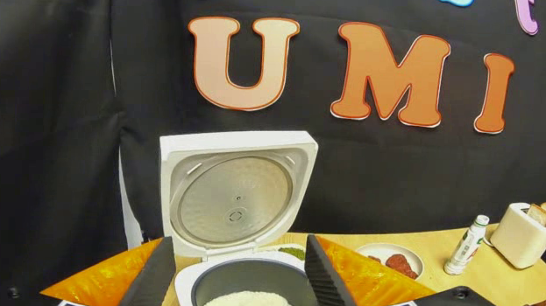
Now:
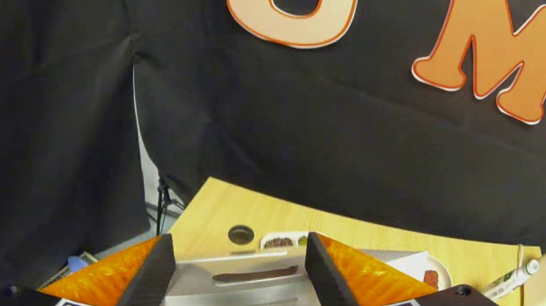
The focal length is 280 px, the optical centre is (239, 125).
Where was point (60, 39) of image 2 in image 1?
[70, 108]
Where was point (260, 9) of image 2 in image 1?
[220, 85]
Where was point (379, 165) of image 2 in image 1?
[324, 185]
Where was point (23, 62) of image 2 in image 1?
[44, 122]
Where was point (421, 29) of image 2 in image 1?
[332, 79]
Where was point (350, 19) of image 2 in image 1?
[283, 84]
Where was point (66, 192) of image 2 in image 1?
[67, 244]
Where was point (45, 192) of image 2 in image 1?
[51, 241]
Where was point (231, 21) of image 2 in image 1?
[199, 96]
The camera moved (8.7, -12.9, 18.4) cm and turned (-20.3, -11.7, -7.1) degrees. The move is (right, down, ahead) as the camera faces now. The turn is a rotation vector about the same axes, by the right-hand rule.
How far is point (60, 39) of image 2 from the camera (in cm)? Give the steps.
Match in image 1: (70, 108)
Lens distortion: too large to triangulate
Depth ≈ 48.5 cm
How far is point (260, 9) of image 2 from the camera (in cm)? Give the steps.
Match in image 1: (220, 85)
Lens distortion: too large to triangulate
Depth ≈ 47.5 cm
